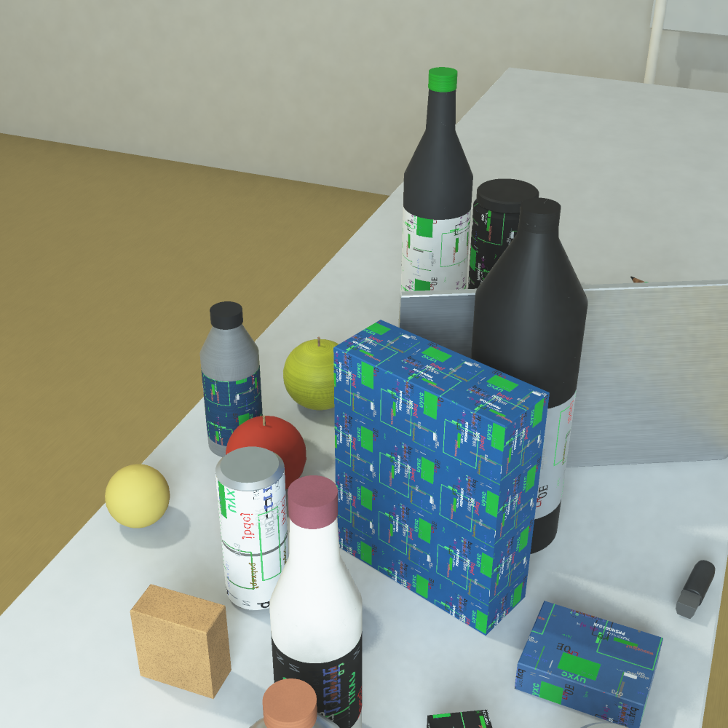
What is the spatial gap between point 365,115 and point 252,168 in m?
0.492

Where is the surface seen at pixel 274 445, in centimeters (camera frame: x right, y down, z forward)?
(-8.0, 7.3, 94.7)

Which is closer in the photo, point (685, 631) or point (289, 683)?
point (289, 683)

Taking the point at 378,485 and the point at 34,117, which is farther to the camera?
the point at 34,117

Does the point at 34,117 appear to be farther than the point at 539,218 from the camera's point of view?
Yes

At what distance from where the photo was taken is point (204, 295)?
9.671 ft

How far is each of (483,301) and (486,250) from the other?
441 millimetres

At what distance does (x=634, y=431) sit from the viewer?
0.995 meters

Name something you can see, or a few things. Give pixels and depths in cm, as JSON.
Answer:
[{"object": "bottle", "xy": [228, 376], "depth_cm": 97.9}, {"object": "box", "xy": [181, 641], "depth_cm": 76.2}]

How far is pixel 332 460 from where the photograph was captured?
1.030 meters

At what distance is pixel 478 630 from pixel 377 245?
698 mm

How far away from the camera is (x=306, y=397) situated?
3.504 ft

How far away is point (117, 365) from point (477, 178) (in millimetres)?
1320

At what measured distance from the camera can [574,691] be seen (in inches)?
30.26

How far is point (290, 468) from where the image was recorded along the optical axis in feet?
3.129

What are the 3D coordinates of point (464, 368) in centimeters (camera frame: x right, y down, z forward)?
(7.5, 0.4, 78.9)

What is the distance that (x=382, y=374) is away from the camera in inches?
31.11

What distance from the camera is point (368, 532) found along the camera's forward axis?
0.886 metres
